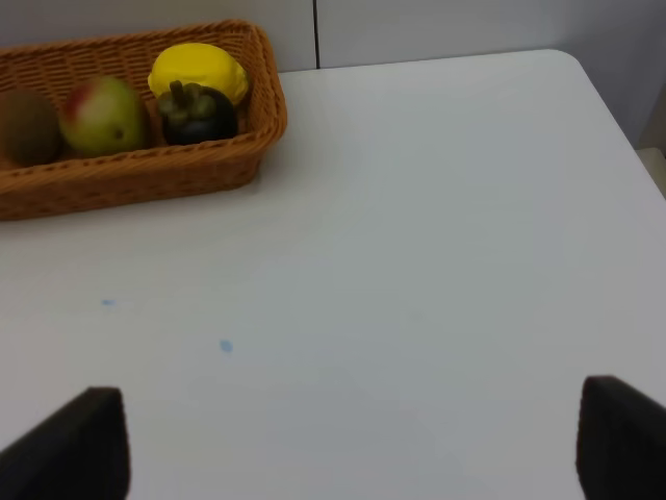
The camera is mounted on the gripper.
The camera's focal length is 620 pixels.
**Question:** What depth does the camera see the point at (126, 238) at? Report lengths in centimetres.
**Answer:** 50.9 cm

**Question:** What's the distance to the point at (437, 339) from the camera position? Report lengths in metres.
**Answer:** 0.435 m

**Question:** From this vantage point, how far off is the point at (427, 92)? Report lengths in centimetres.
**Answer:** 62.6 cm

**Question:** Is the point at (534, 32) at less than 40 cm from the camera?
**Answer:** no

